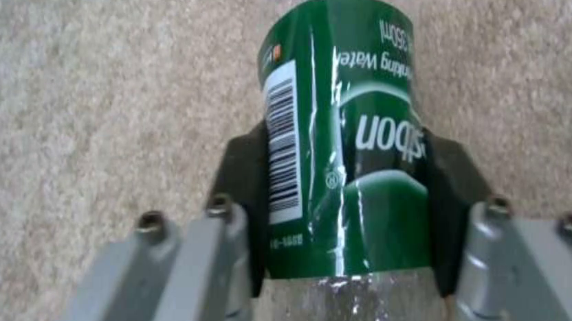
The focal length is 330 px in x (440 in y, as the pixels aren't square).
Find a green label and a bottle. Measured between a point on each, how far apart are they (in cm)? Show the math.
Green label: at (348, 171), depth ~ 9.3 cm
Bottle: at (343, 49), depth ~ 9.8 cm
Difference in the image plane ~ 2.7 cm
Depth difference = 9.8 - 9.3 = 0.5 cm
Distance = sqrt(difference in the image plane**2 + depth difference**2) = sqrt(2.7**2 + 0.5**2) = 2.7 cm
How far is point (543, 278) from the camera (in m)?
0.063
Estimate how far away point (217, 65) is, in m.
0.162
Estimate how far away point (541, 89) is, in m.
0.125
